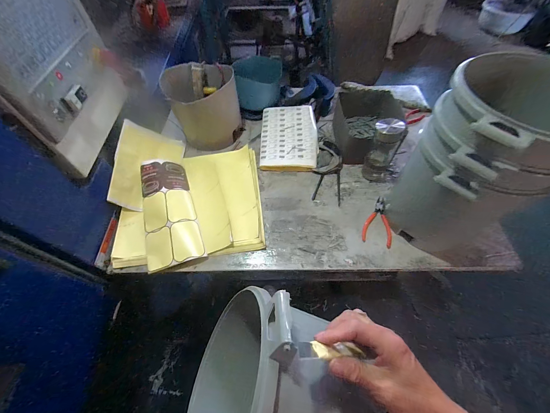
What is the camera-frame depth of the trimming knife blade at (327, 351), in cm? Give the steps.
Edges: (297, 350), (366, 353)
Physical size across the view ≈ 7.0 cm
Apparent size = √((366 - 297)² + (353 - 350)²) = 69 px
Focal length ≈ 240 px
Depth = focal length · physical size / apparent size = 240 · 7.0 / 69 = 24.3 cm
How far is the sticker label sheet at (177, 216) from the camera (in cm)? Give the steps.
Edges: (151, 160), (177, 264)
Physical size across the view ≈ 29.5 cm
Apparent size = √((177 - 151)² + (264 - 160)²) = 107 px
Depth = focal length · physical size / apparent size = 240 · 29.5 / 107 = 66.2 cm
